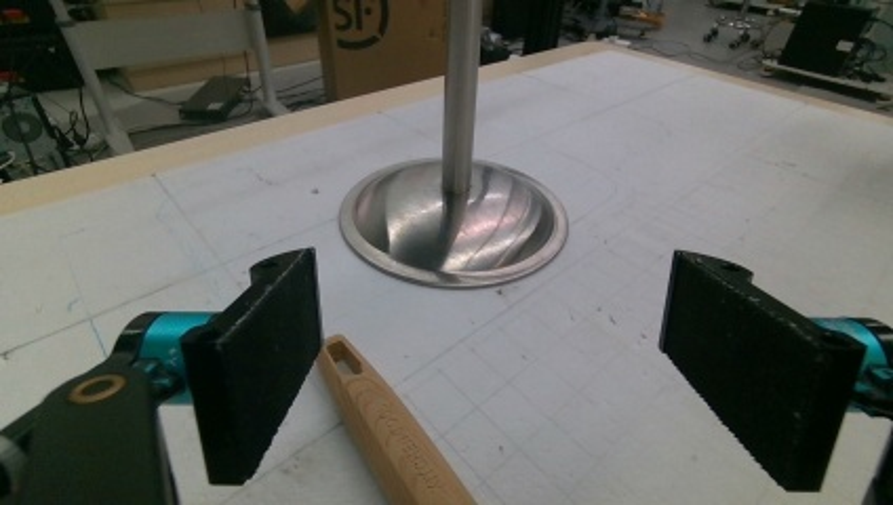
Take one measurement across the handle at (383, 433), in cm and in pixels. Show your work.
Physical size ≈ 2.4 cm
Opposite edges: (359, 451), (411, 414)
Size in the image = √((411 − 359)² + (451 − 414)²) = 64 px
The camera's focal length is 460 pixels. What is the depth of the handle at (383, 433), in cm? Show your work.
Distance = focal length × physical size / size in the image = 460 × 2.4 / 64 = 17.2 cm
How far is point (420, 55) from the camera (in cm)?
195.3
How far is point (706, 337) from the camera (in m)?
0.087
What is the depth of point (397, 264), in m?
0.259
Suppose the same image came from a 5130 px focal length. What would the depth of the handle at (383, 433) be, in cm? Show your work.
Distance = focal length × physical size / size in the image = 5130 × 2.4 / 64 = 192.4 cm
